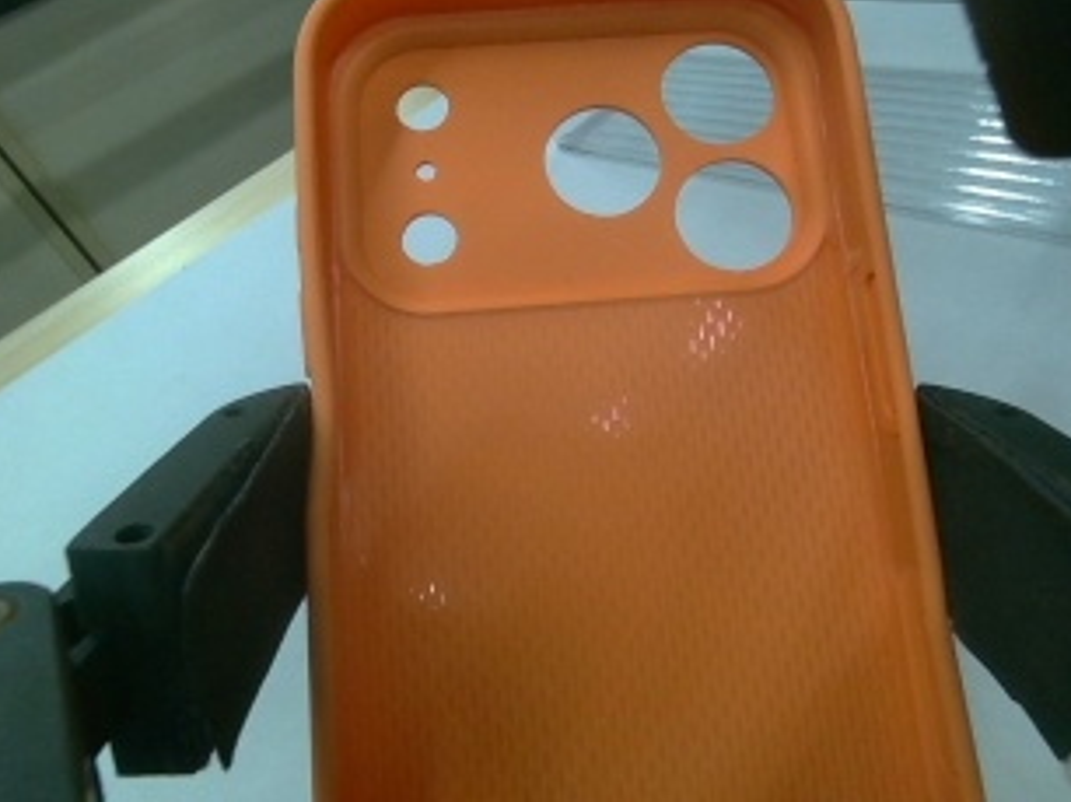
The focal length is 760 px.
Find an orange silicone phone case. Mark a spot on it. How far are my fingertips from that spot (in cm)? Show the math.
Where the fingertips would meet: at (601, 432), depth ≈ 11.4 cm
Orange silicone phone case: at (624, 583), depth ≈ 8.8 cm
Forward = object depth - fingertip depth = 8.8 - 11.4 = -2.6 cm
Right of the fingertips ≈ 0.1 cm
Down from the fingertips ≈ 1.6 cm
Distance = √(forward² + right² + down²) = √((-2.6)² + 0.1² + 1.6²) = 3.1 cm
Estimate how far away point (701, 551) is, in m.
0.089
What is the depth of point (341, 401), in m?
0.091
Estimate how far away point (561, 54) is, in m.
0.100
